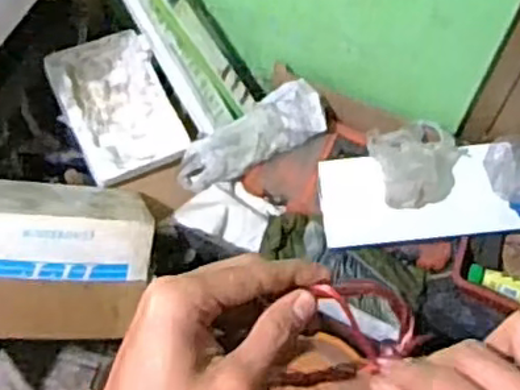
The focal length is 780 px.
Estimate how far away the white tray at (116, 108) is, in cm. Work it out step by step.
Edge pixels: (85, 42), (144, 174)
Real size ≈ 25.9 cm
Apparent size = √((144 - 85)² + (174 - 42)²) = 145 px
Distance = focal length × real size / apparent size = 780 × 25.9 / 145 = 139.3 cm
